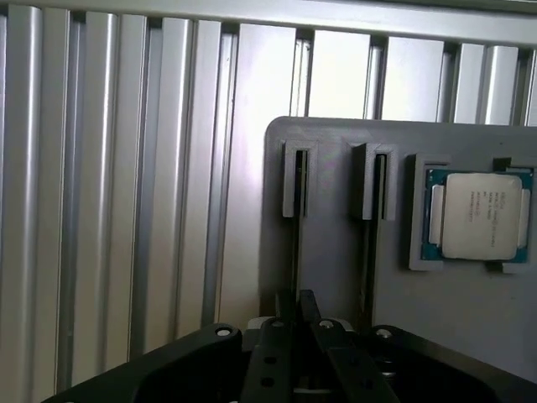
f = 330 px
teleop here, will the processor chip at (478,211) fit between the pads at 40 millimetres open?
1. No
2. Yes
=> 1
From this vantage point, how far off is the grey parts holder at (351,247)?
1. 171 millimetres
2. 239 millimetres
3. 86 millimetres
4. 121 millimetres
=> 1
